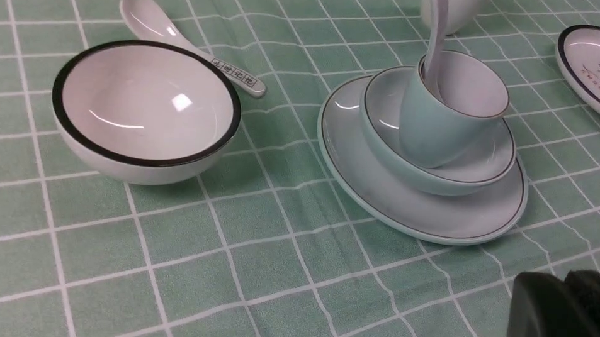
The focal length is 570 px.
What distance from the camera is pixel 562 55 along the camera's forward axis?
614 millimetres

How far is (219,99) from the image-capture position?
0.39m

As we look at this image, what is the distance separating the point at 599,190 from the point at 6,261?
480mm

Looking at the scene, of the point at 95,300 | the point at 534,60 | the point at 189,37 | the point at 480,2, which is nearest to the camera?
the point at 95,300

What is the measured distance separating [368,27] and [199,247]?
324 millimetres

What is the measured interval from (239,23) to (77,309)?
299 mm

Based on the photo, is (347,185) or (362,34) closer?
(347,185)

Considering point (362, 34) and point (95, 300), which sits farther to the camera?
point (362, 34)

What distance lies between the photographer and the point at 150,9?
0.48 meters

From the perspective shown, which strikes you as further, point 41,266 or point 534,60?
point 534,60

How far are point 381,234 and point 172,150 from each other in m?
0.16

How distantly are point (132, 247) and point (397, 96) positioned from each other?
0.24 metres

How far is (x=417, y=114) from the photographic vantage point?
411 mm

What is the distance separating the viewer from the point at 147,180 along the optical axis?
0.35 m

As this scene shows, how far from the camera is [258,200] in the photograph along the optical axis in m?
0.40

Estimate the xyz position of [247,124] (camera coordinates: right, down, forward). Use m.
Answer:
(-0.041, -0.034, 0.450)

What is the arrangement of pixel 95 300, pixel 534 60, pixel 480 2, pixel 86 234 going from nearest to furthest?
pixel 95 300
pixel 86 234
pixel 480 2
pixel 534 60

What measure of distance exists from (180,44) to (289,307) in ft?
0.80

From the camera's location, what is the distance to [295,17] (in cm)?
56.1

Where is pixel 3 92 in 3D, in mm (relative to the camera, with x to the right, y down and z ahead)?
(-205, -53, 410)

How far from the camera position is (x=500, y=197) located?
45.1 cm

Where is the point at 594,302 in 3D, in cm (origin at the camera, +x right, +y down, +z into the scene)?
(5.3, 2.4, 9.9)

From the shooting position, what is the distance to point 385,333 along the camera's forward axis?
362 millimetres
